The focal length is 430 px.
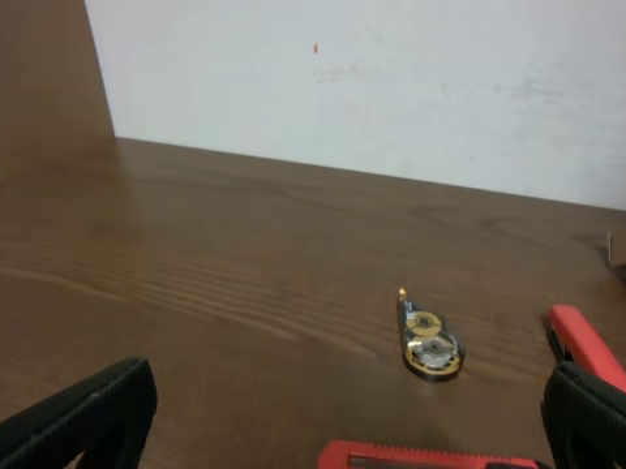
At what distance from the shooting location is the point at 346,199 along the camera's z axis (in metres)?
0.551

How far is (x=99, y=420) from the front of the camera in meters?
0.082

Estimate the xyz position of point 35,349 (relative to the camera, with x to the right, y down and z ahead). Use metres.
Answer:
(-0.207, 0.087, 0.333)

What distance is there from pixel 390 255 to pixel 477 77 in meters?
0.264

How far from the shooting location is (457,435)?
10.45 inches

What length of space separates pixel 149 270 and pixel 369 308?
21.4 centimetres

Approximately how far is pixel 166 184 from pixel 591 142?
55.5 cm

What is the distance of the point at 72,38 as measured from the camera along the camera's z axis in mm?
632

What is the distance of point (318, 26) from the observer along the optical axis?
1.805 feet

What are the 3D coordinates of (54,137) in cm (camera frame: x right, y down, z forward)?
(-36.9, -13.9, 63.4)

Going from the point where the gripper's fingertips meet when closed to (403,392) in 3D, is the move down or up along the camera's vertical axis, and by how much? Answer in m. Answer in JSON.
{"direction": "down", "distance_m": 0.078}

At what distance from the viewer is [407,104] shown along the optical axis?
56.0cm

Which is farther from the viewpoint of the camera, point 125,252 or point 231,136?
point 231,136

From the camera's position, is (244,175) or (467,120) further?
(244,175)

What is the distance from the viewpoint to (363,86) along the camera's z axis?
22.36 inches

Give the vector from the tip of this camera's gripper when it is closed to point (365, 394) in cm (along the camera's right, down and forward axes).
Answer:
(3.1, 7.8, 20.0)

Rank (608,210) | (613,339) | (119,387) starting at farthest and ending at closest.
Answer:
(608,210) > (613,339) > (119,387)

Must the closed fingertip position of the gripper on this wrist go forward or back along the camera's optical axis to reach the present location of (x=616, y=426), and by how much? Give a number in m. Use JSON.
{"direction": "back", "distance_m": 0.027}

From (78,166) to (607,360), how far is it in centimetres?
67.2

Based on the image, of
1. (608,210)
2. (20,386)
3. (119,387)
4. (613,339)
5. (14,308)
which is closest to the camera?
(119,387)

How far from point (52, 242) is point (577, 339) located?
0.493 meters

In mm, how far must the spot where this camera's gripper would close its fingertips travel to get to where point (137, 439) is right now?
47

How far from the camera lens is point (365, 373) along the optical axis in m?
0.310

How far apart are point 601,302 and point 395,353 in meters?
0.215

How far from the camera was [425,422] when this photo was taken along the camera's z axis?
0.900 ft

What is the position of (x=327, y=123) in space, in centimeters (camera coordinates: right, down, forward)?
(2.3, -16.0, 60.8)

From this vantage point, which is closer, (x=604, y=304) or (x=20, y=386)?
(x=20, y=386)
